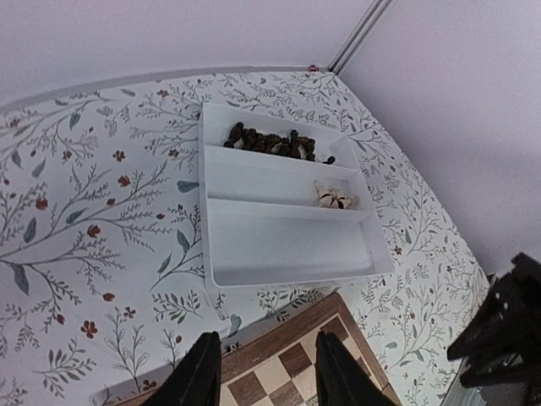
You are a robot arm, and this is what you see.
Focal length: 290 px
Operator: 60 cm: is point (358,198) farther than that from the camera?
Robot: no
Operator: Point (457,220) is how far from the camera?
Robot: ~63.4 cm
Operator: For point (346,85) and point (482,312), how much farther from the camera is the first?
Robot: ~59.1 cm
